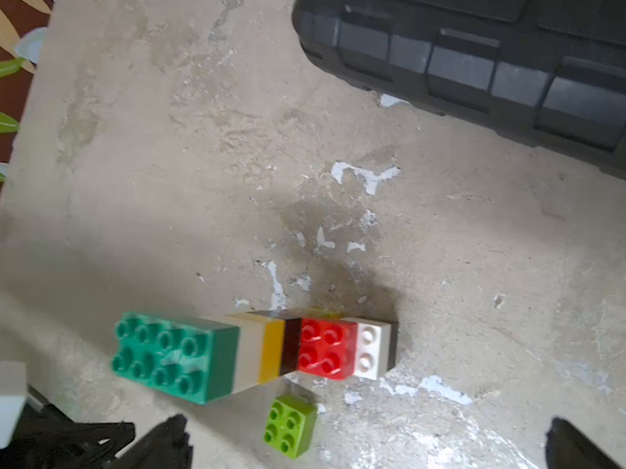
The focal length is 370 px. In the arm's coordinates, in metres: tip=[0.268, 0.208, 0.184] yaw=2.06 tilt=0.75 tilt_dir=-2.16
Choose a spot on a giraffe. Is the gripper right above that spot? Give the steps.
Giraffe: pixel (257, 354)
Where the gripper would land: (463, 356)
Gap right in the picture: about -0.096 m
Gap up in the picture: about 0.007 m
Picture right, in the arm's axes = (cos(yaw), sin(yaw)) = (cos(2.06), sin(2.06)) = (-0.470, 0.883)
Picture up, in the arm's axes = (-sin(yaw), cos(yaw)) = (-0.883, -0.470)
Move = gap right * picture right + gap up * picture up = -0.096 * (-0.470, 0.883) + 0.007 * (-0.883, -0.470) = (0.039, -0.088) m
Target = tip + move = (0.268, 0.208) + (0.039, -0.088) = (0.307, 0.120) m
Distance to move = sqrt(0.039^2 + (-0.088)^2) = 0.096 m
Lined up (within 0.02 m)? 0.096 >= 0.02, so no
